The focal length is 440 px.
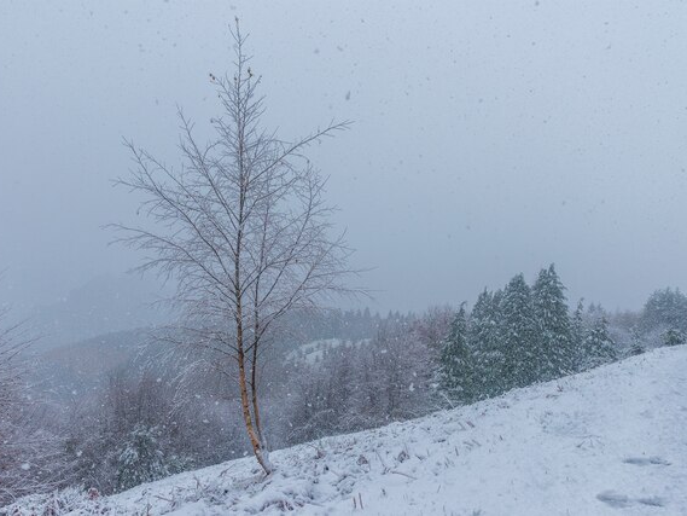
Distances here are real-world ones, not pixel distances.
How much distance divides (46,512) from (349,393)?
43.0 m

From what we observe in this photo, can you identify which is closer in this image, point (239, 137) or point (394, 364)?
point (239, 137)

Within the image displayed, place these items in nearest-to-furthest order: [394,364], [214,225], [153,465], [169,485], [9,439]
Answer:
1. [214,225]
2. [9,439]
3. [169,485]
4. [153,465]
5. [394,364]

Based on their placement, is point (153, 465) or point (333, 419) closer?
point (153, 465)

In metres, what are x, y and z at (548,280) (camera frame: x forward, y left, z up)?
(41.90, -19.33, -2.17)

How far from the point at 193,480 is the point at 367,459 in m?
7.06

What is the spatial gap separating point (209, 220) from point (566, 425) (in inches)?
341

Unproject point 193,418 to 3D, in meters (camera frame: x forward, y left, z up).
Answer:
(46.55, 15.75, -16.89)

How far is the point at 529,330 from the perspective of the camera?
133 feet

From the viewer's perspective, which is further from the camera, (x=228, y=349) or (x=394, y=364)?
(x=394, y=364)

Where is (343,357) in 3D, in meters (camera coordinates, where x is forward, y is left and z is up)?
(55.93, 0.02, -12.50)

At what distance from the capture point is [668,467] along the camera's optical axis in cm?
649

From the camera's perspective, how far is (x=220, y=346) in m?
10.1

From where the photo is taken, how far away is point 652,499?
5.54m

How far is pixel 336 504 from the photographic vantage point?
22.5 ft

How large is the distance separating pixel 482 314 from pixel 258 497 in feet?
144

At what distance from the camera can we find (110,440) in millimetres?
40369

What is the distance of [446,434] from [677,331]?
45045 mm

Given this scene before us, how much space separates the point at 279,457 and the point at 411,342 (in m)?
37.7

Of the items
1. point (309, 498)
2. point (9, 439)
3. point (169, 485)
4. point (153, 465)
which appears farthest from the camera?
point (153, 465)

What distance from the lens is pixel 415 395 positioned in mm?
43309

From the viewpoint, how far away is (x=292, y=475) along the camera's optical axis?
8.81 m

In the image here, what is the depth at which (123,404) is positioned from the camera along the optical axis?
4193 centimetres
